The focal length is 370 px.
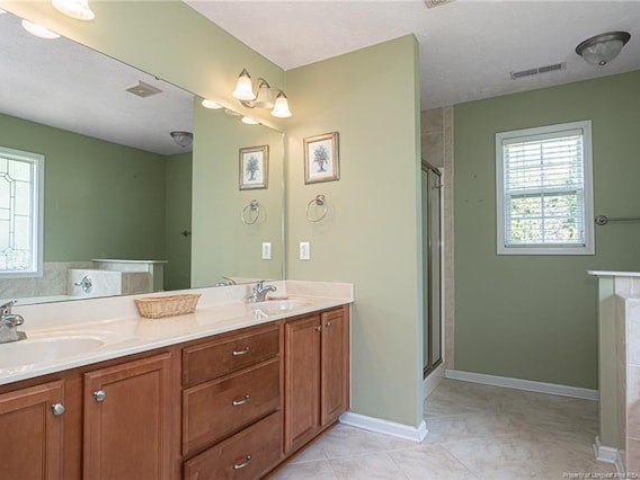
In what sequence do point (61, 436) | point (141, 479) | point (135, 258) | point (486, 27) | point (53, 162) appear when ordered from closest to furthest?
point (61, 436) < point (141, 479) < point (53, 162) < point (135, 258) < point (486, 27)

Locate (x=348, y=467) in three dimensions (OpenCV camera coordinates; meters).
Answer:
(0.15, 1.19, 1.95)

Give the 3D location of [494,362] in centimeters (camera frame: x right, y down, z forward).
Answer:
(151, 106, 322)

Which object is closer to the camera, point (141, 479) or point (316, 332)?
point (141, 479)

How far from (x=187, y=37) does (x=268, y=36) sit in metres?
0.52

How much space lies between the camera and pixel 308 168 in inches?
104

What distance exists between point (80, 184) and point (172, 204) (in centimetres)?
47

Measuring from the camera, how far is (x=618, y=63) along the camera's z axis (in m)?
2.68

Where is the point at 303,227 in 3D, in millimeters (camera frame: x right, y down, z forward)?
(-116, -92, 2663)

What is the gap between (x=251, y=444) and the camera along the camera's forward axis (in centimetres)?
166

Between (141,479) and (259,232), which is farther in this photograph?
(259,232)

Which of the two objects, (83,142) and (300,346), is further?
(300,346)

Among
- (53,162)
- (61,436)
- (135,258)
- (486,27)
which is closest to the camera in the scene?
(61,436)

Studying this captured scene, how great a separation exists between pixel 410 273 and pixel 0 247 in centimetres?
195

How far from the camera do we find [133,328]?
4.97 ft

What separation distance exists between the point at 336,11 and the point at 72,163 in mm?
1578

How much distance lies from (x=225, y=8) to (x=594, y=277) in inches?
126

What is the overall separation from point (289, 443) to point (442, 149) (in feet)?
9.17

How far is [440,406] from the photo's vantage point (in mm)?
2753

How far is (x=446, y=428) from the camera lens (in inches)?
94.1

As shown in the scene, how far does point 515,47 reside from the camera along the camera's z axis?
2.48 metres

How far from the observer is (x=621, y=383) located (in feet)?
6.06

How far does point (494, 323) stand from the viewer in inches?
127
